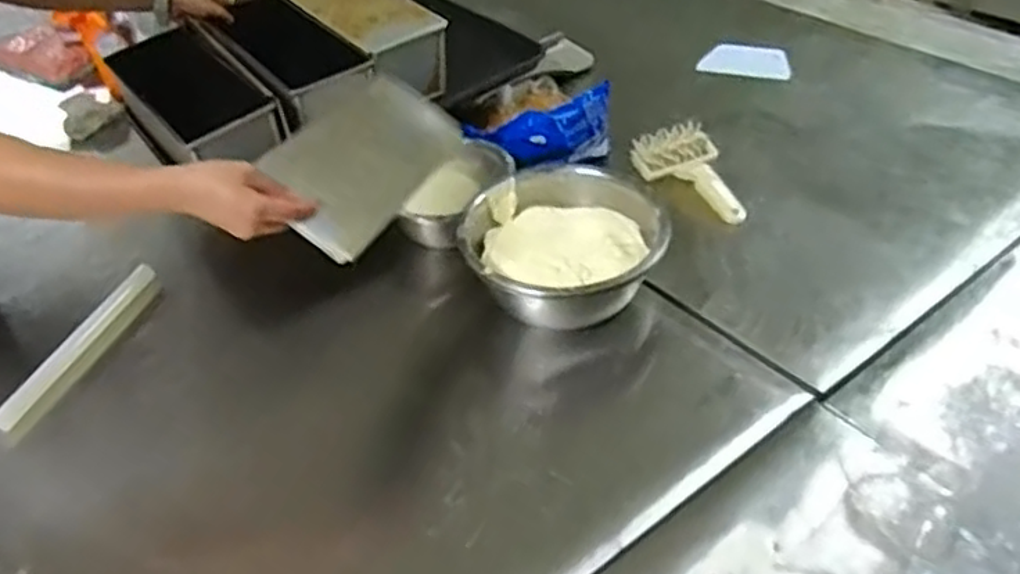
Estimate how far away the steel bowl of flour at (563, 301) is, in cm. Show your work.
Endpoints: (457, 240), (670, 240)
True size: about 27.2 cm
Apparent size = 670 - 457 = 213 px
Focal length: about 810 px
Depth = focal length * true size / apparent size = 810 * 27.2 / 213 = 103.4 cm
